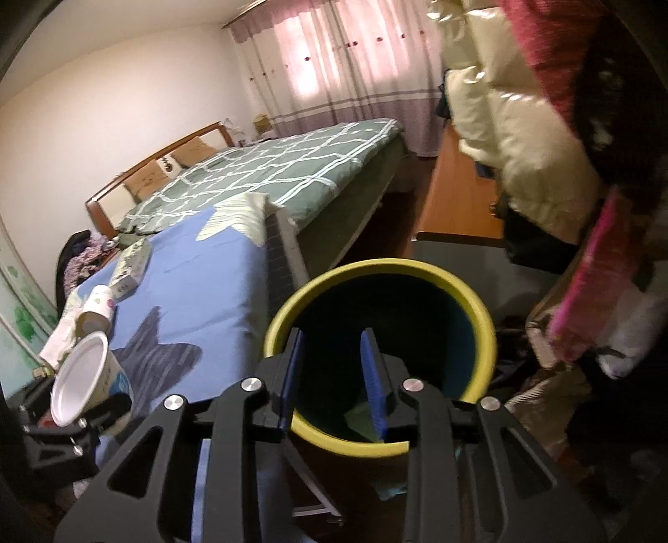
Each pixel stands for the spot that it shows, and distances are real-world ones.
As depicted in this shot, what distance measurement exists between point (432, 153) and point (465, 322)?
2.745 meters

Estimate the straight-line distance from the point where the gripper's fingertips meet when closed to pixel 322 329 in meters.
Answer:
0.212

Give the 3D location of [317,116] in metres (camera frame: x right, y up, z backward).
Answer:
(-0.159, 1.970, -2.772)

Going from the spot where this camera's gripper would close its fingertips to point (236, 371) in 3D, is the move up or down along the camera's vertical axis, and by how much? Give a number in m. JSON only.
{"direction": "down", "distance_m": 0.046}

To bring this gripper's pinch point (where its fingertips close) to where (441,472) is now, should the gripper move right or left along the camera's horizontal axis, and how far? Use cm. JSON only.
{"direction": "right", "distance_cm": 2.5}

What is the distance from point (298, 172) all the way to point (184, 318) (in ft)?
3.414

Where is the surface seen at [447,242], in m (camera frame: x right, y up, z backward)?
(0.264, 0.070, -0.535)

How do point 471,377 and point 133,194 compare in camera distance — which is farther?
point 133,194

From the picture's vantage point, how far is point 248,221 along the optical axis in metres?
0.405

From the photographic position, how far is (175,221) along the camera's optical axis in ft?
4.009

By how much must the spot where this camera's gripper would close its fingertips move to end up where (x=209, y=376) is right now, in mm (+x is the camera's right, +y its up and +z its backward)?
(-107, -53, -65)

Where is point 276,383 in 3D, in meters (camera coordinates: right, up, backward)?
(-0.019, -0.038, -0.082)

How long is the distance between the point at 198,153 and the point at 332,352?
2832 millimetres

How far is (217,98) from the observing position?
2.506m

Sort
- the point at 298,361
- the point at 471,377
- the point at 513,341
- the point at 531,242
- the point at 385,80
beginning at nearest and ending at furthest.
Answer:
the point at 298,361, the point at 471,377, the point at 531,242, the point at 513,341, the point at 385,80

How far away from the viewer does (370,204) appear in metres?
1.387

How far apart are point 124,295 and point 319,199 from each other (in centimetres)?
73.7

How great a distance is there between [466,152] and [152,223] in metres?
1.830

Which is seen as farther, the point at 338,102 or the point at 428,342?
the point at 338,102

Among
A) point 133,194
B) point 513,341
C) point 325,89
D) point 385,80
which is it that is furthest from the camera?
point 325,89

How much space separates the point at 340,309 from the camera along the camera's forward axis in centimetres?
34.3

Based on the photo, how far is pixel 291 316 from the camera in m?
0.298

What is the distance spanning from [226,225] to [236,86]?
356.4 centimetres

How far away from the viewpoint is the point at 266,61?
7.928ft

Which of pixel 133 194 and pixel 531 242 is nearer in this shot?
pixel 531 242

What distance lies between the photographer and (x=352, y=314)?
351 millimetres

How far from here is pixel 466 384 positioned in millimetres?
207
